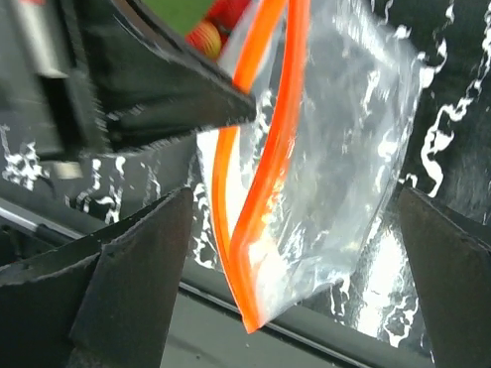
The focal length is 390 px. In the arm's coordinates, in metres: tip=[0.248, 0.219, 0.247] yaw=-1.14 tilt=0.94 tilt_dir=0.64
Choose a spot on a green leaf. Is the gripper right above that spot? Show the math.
Green leaf: pixel (181, 6)
Spot straight below the gripper: (367, 174)
Gap right in the picture ≈ -0.119 m
Gap up in the picture ≈ 0.129 m
Picture right, in the arm's axes = (cos(yaw), sin(yaw)) = (cos(-1.14), sin(-1.14)) = (0.418, -0.909)
Picture up, in the arm's axes = (-sin(yaw), cos(yaw)) = (0.909, 0.418)
Move = gap right × picture right + gap up × picture up = -0.119 × (0.418, -0.909) + 0.129 × (0.909, 0.418) = (0.068, 0.162) m
Goal = tip + move = (0.248, 0.219) + (0.068, 0.162) = (0.316, 0.381) m
Length of the move = √(0.068² + 0.162²) = 0.176 m
Lined up (within 0.02 m)? 0.176 ≥ 0.02, so no
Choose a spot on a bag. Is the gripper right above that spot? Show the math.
Bag: pixel (355, 132)
Spot straight below the gripper: (367, 174)
Gap right in the picture ≈ -0.010 m
Gap up in the picture ≈ 0.041 m
Picture right, in the arm's axes = (cos(yaw), sin(yaw)) = (cos(-1.14), sin(-1.14)) = (0.418, -0.909)
Picture up, in the arm's axes = (-sin(yaw), cos(yaw)) = (0.909, 0.418)
Move = gap right × picture right + gap up × picture up = -0.010 × (0.418, -0.909) + 0.041 × (0.909, 0.418) = (0.033, 0.026) m
Goal = tip + move = (0.248, 0.219) + (0.033, 0.026) = (0.281, 0.245) m
Length of the move = √(0.033² + 0.026²) = 0.042 m
Lined up (within 0.02 m)? 0.042 ≥ 0.02, so no
